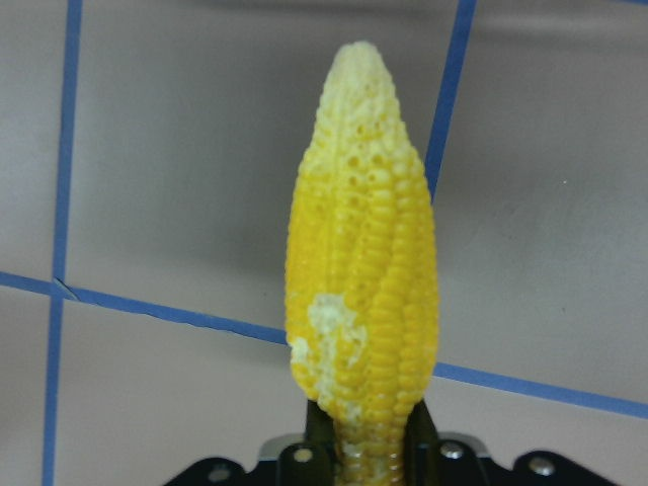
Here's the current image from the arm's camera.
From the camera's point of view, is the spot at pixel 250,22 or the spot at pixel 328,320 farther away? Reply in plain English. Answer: That's the spot at pixel 250,22.
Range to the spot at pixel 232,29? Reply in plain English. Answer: It's roughly 28.9 centimetres from the lens.
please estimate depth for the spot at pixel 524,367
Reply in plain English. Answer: Close to 30.6 centimetres.
